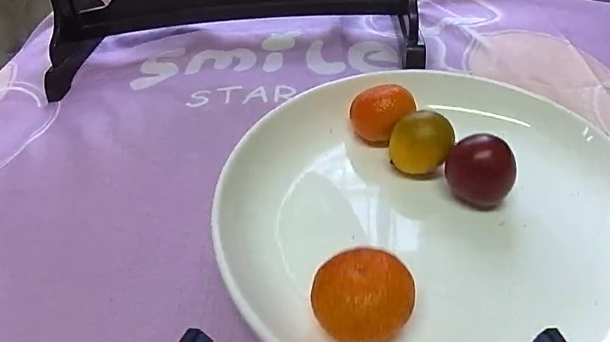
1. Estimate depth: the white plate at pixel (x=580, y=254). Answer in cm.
24.7
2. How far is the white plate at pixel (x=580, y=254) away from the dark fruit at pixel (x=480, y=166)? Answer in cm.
7.8
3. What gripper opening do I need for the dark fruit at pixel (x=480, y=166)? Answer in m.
0.040
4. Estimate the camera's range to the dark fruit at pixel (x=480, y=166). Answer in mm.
249
